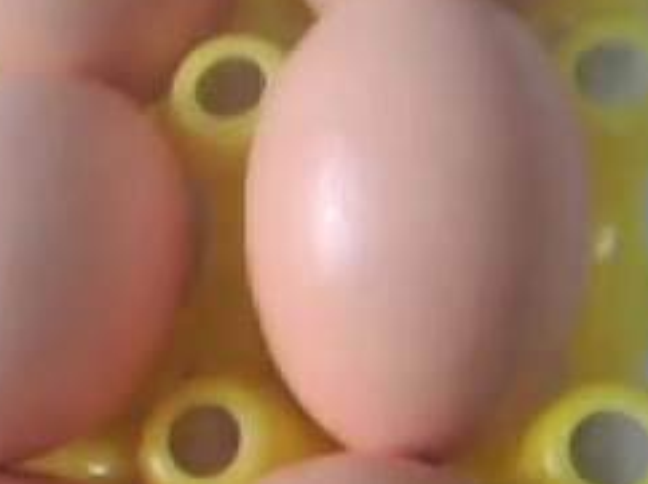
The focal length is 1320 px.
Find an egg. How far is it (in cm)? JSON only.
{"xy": [416, 177], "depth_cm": 13.6}
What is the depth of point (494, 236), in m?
0.136
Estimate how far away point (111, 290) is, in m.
0.148
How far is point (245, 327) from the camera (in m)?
0.158
